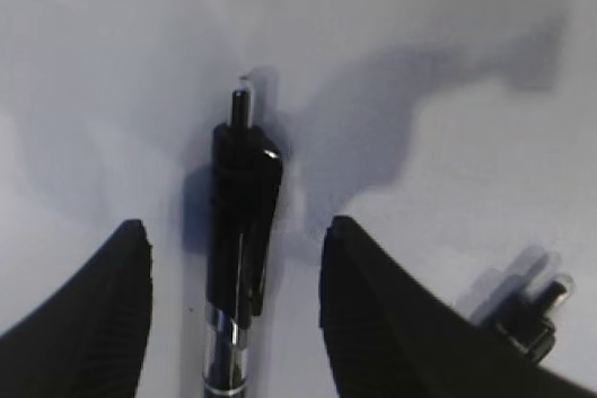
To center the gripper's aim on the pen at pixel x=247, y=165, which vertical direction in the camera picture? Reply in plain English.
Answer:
Go up to aim at the pen at pixel x=247, y=165.
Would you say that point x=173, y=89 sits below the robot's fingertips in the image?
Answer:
No.
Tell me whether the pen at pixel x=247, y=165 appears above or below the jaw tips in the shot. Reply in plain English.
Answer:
The pen at pixel x=247, y=165 appears above the jaw tips in the shot.
